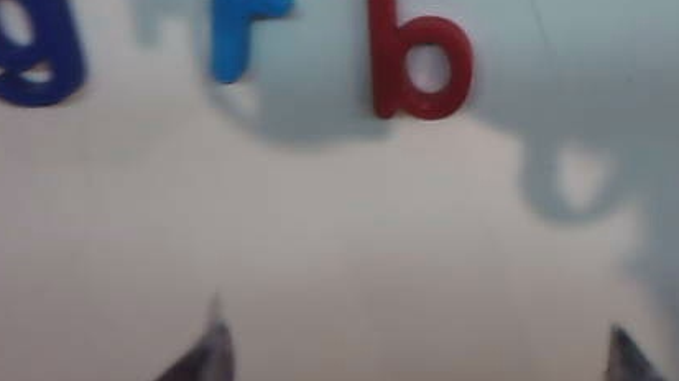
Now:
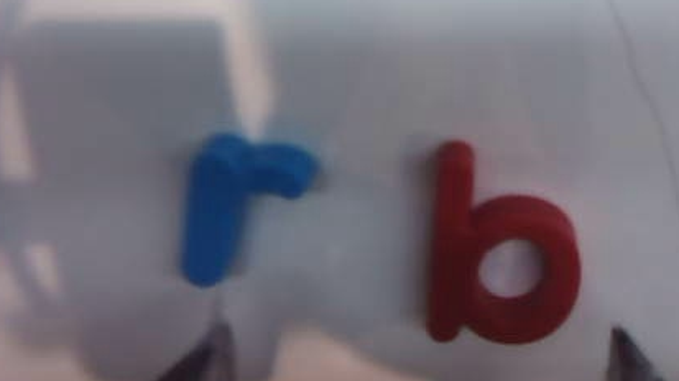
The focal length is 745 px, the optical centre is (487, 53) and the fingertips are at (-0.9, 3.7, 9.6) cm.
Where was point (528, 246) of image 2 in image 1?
[438, 52]
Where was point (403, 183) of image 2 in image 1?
[351, 11]
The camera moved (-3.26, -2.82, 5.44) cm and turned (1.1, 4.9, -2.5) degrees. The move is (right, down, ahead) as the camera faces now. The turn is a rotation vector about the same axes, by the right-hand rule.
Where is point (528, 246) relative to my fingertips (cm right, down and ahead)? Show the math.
Same point in image 1: (438, 52)
Lens distortion: small
With the camera's turn undone = (438, 52) rotated by (-1.1, -4.9, 2.5) degrees = (373, 63)
Disparity in y = 63 - 246 = -183 px
Pixels from centre = 63 - 53 = 10 px
Depth = (focal length × move down - pixels from centre × move ahead) / disparity = (745 × (-2.82) - 10 × 5.44) / (-183) = (-2100.9 - 54.4) / (-183) = -2155.3 / (-183) = 11.8 cm
Right of the camera = (x - centre x) × depth / focal length = (528 - 487) × 11.8 / 745 = 0.6 cm
Down from the camera = (y - centre y) × depth / focal length = (246 - 53) × 11.8 / 745 = 3.1 cm
From the fingertips = (right, down, depth) - fingertips = (0.6, 3.1, 11.8) - (-0.9, 3.7, 9.6) = (1.5, -0.6, 2.2) cm
Between the fingers? no
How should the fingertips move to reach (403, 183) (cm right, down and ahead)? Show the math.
Same point in image 1: (351, 11)
Lens distortion: small
With the camera's turn undone = (351, 11) rotated by (-1.1, -4.9, 2.5) degrees = (286, 17)
Disparity in y = 17 - 183 = -166 px
Pixels from centre = 17 - 53 = -36 px
Depth = (focal length × move down - pixels from centre × move ahead) / disparity = (745 × (-2.82) - (-36) × 5.44) / (-166) = (-2100.9 - (-195.84)) / (-166) = -1905.06 / (-166) = 11.5 cm
Right of the camera = (x - centre x) × depth / focal length = (403 - 487) × 11.5 / 745 = -1.3 cm
Down from the camera = (y - centre y) × depth / focal length = (183 - 53) × 11.5 / 745 = 2.0 cm
From the fingertips = (right, down, depth) - fingertips = (-1.3, 2.0, 11.5) - (-0.9, 3.7, 9.6) = (-0.4, -1.7, 1.9) cm
Between the fingers? no
